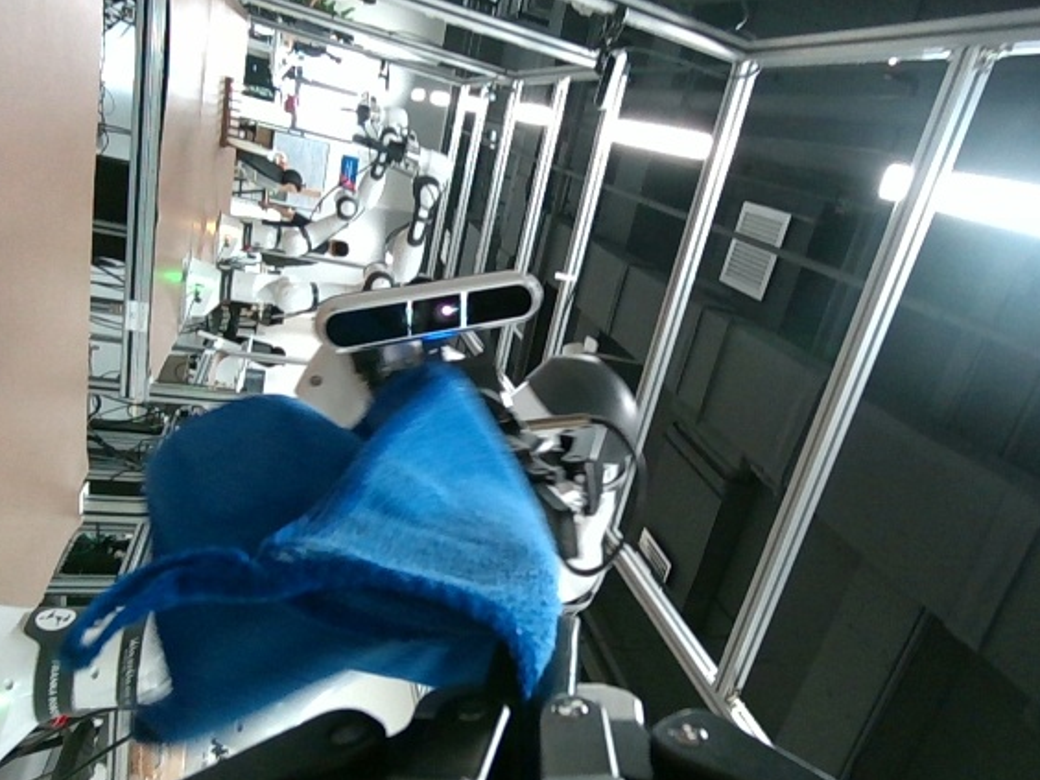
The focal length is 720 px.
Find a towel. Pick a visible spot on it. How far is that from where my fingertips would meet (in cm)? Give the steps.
Where the fingertips would meet: at (538, 683), depth ≈ 16.4 cm
Towel: at (386, 548), depth ≈ 12.4 cm
Forward = object depth - fingertip depth = 12.4 - 16.4 = -4.0 cm
Right of the fingertips ≈ -2.4 cm
Down from the fingertips ≈ -3.9 cm
Total distance = √(forward² + right² + down²) = √((-4.0)² + (-2.4)² + (-3.9)²) = 6.1 cm
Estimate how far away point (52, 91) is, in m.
0.988
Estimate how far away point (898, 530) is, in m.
2.695
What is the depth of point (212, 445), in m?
0.149
